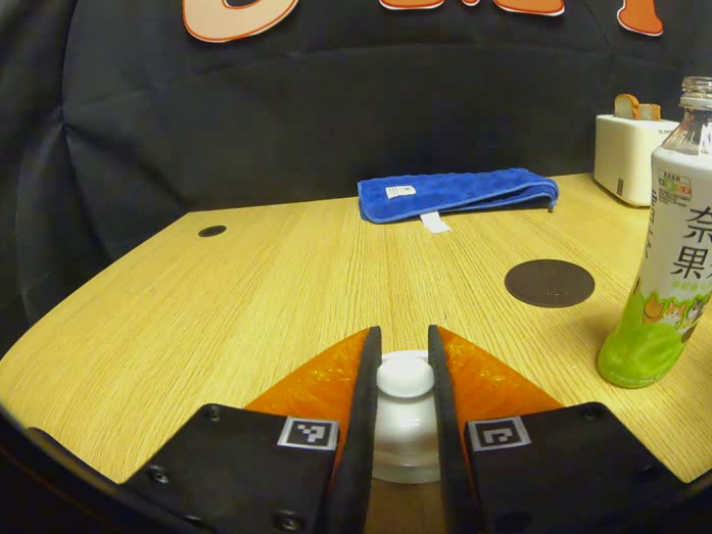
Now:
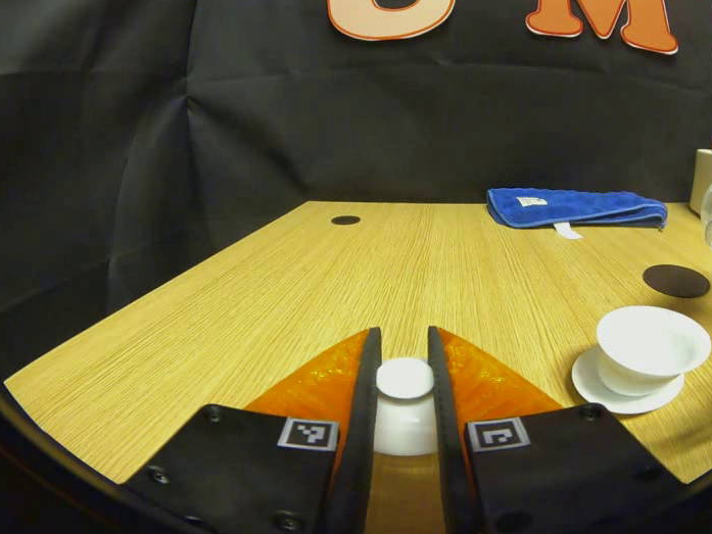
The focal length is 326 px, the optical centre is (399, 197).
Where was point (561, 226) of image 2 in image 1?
[428, 217]
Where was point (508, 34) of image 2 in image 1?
[362, 14]
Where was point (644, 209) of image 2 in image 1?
[527, 189]
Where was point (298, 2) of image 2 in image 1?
[161, 12]
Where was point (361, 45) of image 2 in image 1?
[216, 48]
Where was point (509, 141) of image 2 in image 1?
[370, 129]
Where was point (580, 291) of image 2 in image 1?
[415, 303]
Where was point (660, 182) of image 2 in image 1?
[556, 153]
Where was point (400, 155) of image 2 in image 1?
[261, 157]
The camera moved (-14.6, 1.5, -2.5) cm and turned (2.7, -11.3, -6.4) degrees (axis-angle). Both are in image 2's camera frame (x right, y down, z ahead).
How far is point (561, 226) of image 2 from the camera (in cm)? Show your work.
In image 1: (428, 217)
Lens distortion: too large to triangulate
Depth by eye ≈ 54.4 cm
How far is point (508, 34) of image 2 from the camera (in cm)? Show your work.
In image 1: (362, 14)
Lens distortion: too large to triangulate
Depth by eye ≈ 55.8 cm
